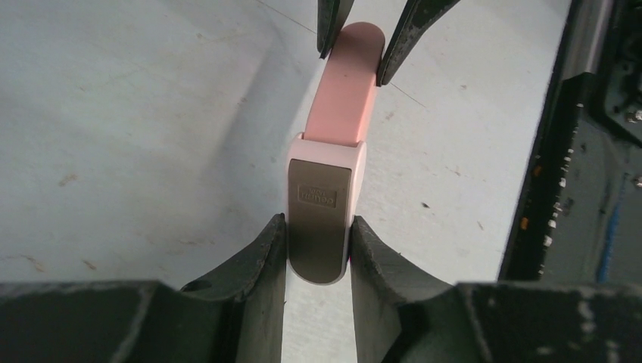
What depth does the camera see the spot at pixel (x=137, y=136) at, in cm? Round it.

15 centimeters

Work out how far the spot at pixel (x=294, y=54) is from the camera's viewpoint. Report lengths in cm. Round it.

18 centimeters

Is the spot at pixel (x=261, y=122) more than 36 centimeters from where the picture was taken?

no

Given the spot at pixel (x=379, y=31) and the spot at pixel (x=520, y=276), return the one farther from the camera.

the spot at pixel (x=520, y=276)

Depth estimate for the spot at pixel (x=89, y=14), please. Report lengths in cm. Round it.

14 centimeters

